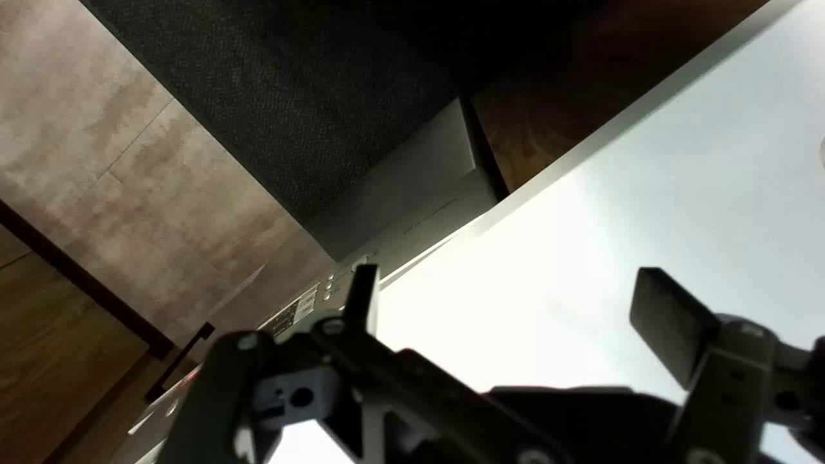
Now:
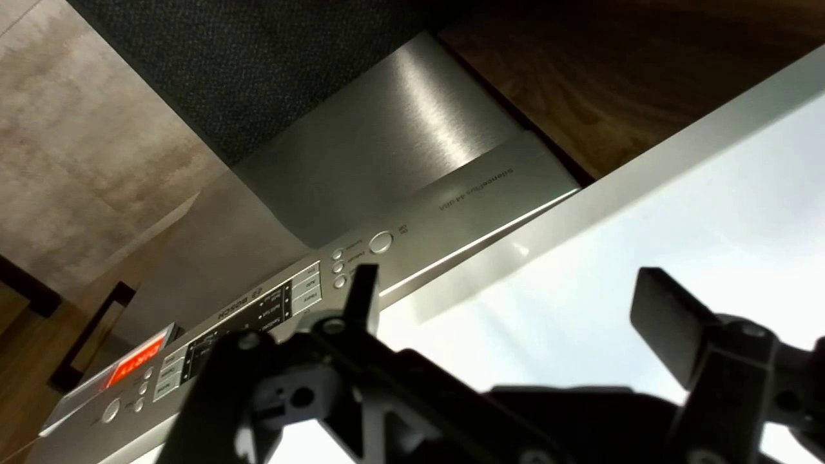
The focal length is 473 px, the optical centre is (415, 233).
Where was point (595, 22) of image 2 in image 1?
[569, 73]
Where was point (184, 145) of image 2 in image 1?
[268, 211]
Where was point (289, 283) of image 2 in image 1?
[297, 302]
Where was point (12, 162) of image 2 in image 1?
[142, 232]
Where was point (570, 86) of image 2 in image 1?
[529, 129]
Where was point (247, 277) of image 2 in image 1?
[282, 305]
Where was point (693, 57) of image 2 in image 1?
[610, 94]
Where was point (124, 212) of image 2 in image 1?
[222, 270]
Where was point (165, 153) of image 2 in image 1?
[253, 218]
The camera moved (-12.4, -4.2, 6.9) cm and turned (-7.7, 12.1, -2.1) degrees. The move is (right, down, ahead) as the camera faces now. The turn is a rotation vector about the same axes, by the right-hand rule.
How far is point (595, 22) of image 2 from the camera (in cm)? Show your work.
Match in image 1: (569, 73)
Lens distortion: small
Corrected for the turn = (569, 73) rotated by (7.7, -12.1, 2.1) degrees = (476, 12)
Shift in x = 476 - 595 = -119 px
Pixels from centre = 476 - 415 = 61 px
Depth = (focal length × move right - pixels from centre × move ahead) / shift = (473 × (-12.4) - 61 × 6.9) / (-119) = (-5865.2 - 420.9) / (-119) = -6286.1 / (-119) = 52.8 cm
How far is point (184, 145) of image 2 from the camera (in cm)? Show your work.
Match in image 1: (268, 211)
Lens distortion: small
Corrected for the turn = (268, 211) rotated by (7.7, -12.1, 2.1) degrees = (147, 133)
Shift in x = 147 - 184 = -37 px
Pixels from centre = 147 - 415 = -268 px
Depth = (focal length × move right - pixels from centre × move ahead) / shift = (473 × (-12.4) - (-268) × 6.9) / (-37) = (-5865.2 - (-1849.2)) / (-37) = -4016 / (-37) = 108.5 cm
